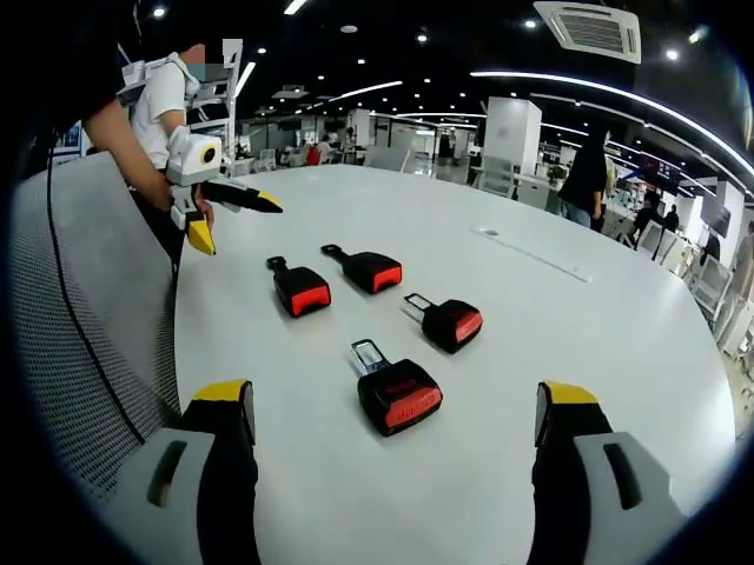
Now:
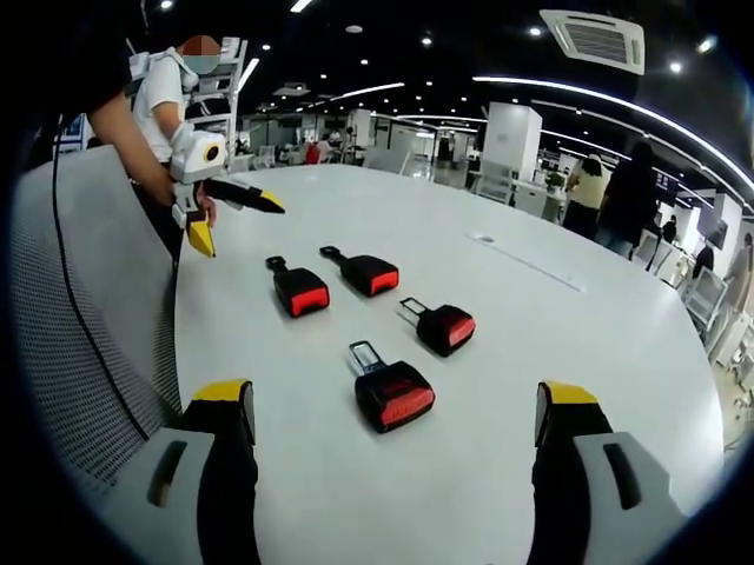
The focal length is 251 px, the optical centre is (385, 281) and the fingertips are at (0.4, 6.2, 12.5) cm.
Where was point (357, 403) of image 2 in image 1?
[360, 404]
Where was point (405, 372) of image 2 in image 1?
[410, 371]
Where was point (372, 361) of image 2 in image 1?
[376, 360]
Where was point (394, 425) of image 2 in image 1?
[400, 427]
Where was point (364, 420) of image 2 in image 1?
[368, 423]
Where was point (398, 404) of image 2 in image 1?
[404, 405]
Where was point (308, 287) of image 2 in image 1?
[308, 286]
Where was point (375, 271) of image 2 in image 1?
[377, 267]
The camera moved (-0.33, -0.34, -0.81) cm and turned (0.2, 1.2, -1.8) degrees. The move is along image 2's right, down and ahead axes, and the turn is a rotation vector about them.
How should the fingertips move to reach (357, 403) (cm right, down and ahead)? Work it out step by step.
Match in image 1: (360, 404)
Lens distortion: small
Corrected for the turn = (360, 404) rotated by (-0.2, -1.2, 1.8) degrees = (351, 404)
Shift in x = 351 - 357 = -6 px, too small to triangulate
Depth by eye: about 18.7 cm
Right of the camera: about -2.3 cm
Down from the camera: about 10.0 cm
Offset = (right, down, depth) - fingertips = (-2.3, 10.0, 18.7) - (0.4, 6.2, 12.5) = (-2.7, 3.8, 6.2) cm
Would the fingertips close on that exact spot? no
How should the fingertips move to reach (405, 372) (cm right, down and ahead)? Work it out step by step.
Match in image 1: (410, 371)
Lens distortion: small
Corrected for the turn = (410, 371) rotated by (-0.2, -1.2, 1.8) degrees = (402, 372)
Shift in x = 402 - 405 = -3 px, too small to triangulate
Depth by eye: about 18.9 cm
Right of the camera: about 1.6 cm
Down from the camera: about 7.2 cm
Offset = (right, down, depth) - fingertips = (1.6, 7.2, 18.9) - (0.4, 6.2, 12.5) = (1.2, 1.0, 6.4) cm
Would the fingertips close on that exact spot? no
